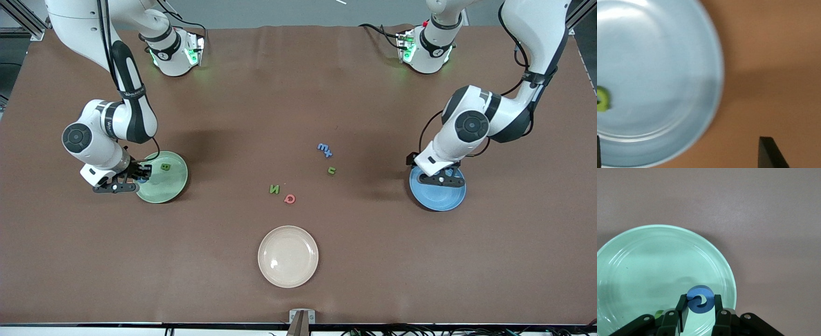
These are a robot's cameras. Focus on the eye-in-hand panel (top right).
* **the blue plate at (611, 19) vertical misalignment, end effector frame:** 8 centimetres up.
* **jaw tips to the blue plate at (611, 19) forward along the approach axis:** 9 centimetres.
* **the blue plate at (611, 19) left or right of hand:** Left.
